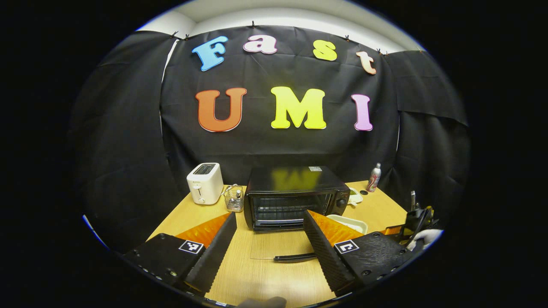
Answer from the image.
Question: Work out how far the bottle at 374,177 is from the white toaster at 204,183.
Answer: Looks like 78.6 centimetres.

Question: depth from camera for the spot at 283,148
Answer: Its depth is about 76.2 centimetres.

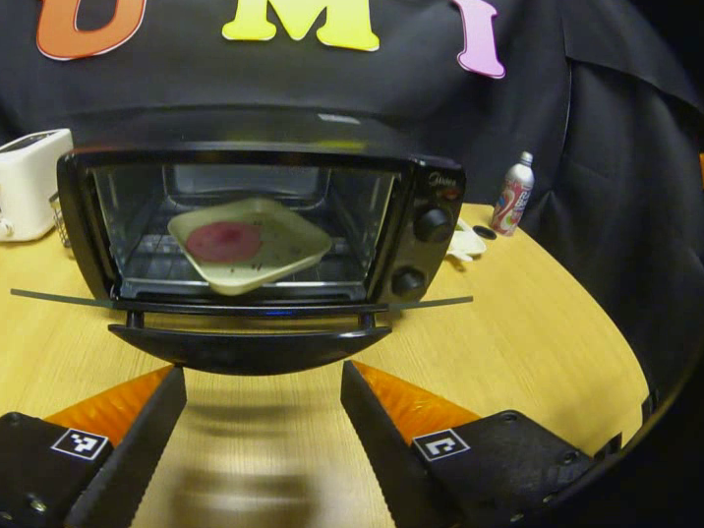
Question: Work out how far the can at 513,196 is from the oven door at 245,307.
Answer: Looks like 50.0 centimetres.

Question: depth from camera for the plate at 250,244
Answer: Its depth is about 28.2 centimetres.

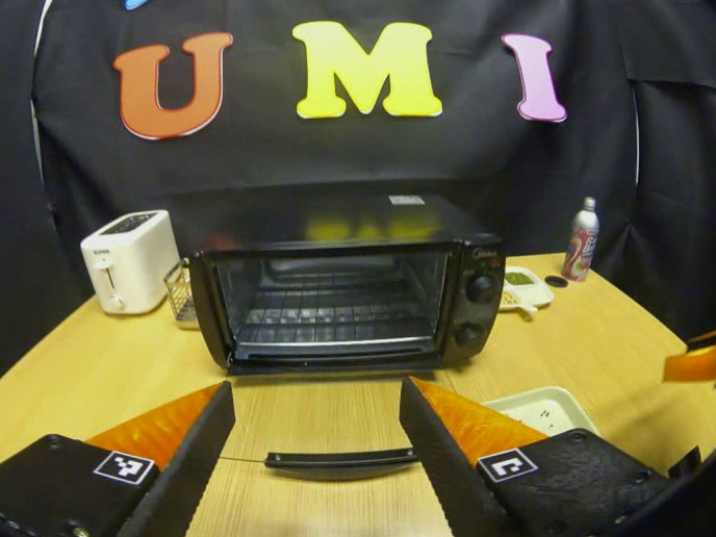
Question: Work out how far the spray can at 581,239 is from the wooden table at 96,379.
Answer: Looks like 81.9 centimetres.

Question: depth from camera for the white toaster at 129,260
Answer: Its depth is about 42.0 centimetres.

